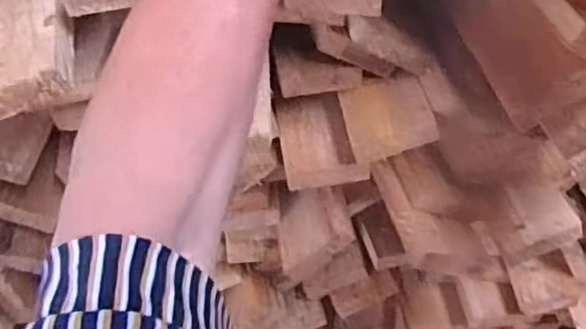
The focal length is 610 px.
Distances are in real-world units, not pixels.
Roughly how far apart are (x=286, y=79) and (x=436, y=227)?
0.155 m

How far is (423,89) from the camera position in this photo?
1.445 ft

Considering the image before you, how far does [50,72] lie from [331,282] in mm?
358

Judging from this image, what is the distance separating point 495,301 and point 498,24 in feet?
1.096

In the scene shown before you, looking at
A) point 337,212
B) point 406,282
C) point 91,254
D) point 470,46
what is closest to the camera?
point 91,254

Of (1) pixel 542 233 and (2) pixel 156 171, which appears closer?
(2) pixel 156 171

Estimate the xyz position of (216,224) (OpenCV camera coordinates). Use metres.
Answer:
(-0.030, 0.025, 0.269)

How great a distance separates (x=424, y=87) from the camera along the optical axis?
44.1 centimetres

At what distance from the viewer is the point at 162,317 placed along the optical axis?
22.7 centimetres

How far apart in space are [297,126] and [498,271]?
318 millimetres

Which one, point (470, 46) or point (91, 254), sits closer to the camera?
point (91, 254)

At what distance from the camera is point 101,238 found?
23.0 centimetres

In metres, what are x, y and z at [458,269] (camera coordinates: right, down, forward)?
(0.118, 0.074, 0.424)

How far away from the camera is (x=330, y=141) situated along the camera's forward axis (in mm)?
469

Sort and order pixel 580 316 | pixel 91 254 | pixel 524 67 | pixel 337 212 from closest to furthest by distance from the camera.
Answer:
pixel 91 254, pixel 524 67, pixel 337 212, pixel 580 316

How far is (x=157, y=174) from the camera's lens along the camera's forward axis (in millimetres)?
240

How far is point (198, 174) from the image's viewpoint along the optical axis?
0.252 m

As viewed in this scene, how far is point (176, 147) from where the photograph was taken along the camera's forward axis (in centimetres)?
24.5

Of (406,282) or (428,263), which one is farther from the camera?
(406,282)

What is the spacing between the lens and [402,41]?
429mm

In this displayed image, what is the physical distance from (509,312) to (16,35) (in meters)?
0.520

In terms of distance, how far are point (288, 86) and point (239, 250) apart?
0.184 meters

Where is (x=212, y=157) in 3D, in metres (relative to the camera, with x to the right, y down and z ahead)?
(-0.031, -0.004, 0.258)
